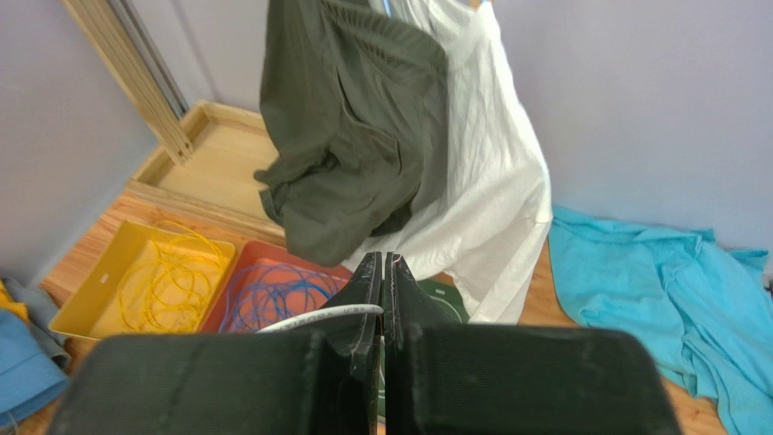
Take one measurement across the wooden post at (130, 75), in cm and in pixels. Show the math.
Physical size ~ 4.8 cm
Edge pixels: (119, 83), (145, 66)
Apparent size = sqrt((145 - 119)**2 + (83 - 66)**2) = 31 px
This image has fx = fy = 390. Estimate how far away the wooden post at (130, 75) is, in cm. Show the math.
Distance from the camera = focal length * physical size / apparent size = 390 * 4.8 / 31 = 60.4 cm
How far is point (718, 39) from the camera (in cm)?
41.4
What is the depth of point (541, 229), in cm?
25.7
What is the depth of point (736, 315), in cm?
56.5
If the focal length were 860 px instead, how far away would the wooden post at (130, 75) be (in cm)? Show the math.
Distance from the camera = focal length * physical size / apparent size = 860 * 4.8 / 31 = 133.2 cm
